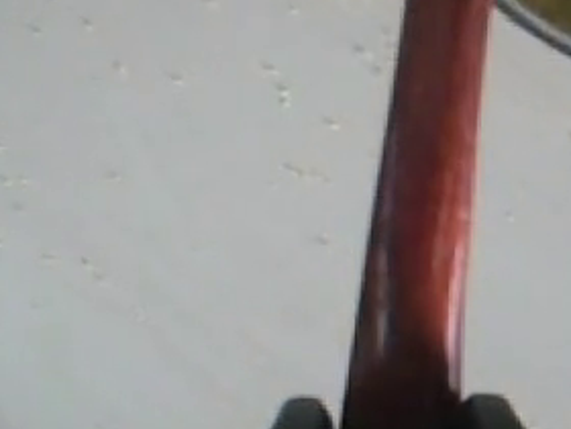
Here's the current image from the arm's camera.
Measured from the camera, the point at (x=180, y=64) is 26.0 centimetres away.
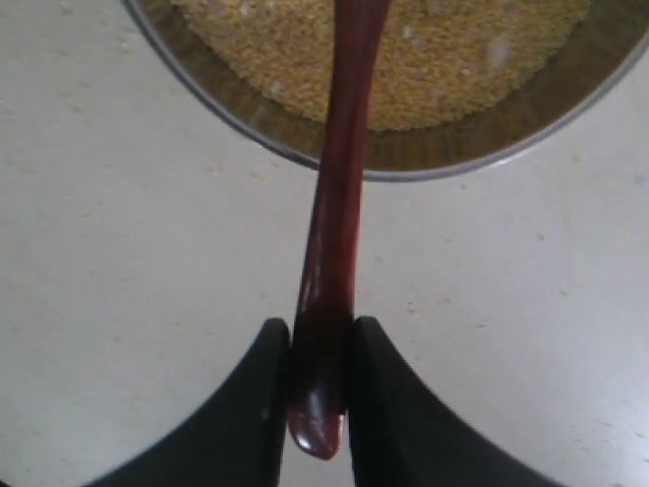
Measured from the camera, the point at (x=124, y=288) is 21.7 centimetres away.
